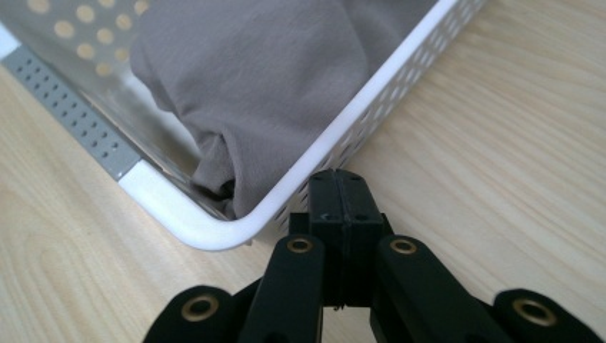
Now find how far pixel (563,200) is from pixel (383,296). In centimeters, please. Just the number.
14.8

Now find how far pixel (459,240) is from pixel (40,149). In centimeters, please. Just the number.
25.1

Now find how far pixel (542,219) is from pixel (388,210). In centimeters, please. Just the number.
7.8

